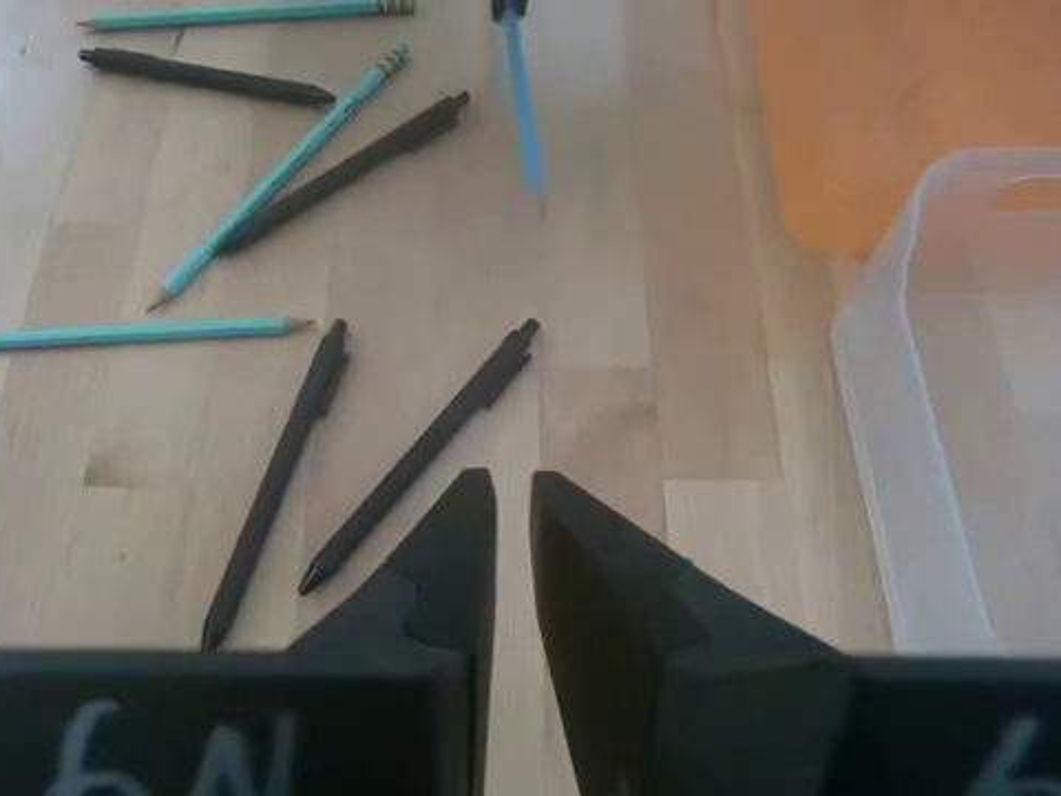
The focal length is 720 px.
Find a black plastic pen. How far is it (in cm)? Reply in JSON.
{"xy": [434, 122], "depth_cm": 35.4}
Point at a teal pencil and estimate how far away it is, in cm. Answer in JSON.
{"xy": [237, 328], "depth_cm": 31.6}
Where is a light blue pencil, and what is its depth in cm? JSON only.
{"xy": [394, 58], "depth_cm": 37.4}
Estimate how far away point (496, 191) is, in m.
0.34
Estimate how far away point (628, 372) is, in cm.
30.2
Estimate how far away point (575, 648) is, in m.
0.08
